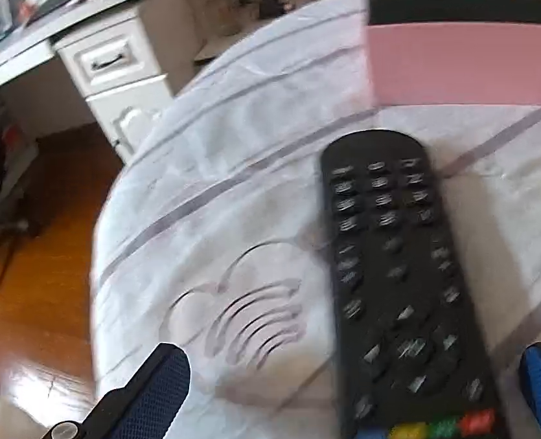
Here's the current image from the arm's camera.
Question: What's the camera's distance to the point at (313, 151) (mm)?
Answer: 177 mm

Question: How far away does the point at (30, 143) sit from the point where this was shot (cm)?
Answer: 198.9 cm

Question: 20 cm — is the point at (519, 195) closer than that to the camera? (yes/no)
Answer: yes

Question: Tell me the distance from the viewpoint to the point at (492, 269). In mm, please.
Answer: 114 mm

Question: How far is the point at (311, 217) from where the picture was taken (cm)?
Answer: 14.9 cm

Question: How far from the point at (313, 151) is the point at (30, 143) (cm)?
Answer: 234.8 cm

